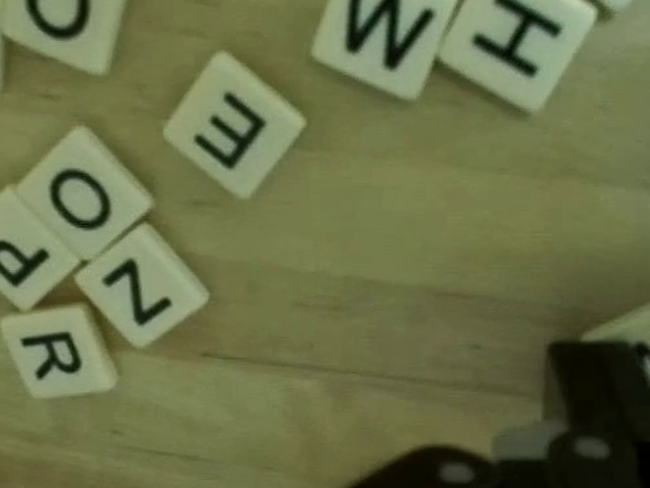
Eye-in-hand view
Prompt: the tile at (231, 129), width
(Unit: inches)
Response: 0.7in

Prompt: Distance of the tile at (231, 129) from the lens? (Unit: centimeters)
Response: 16.3cm

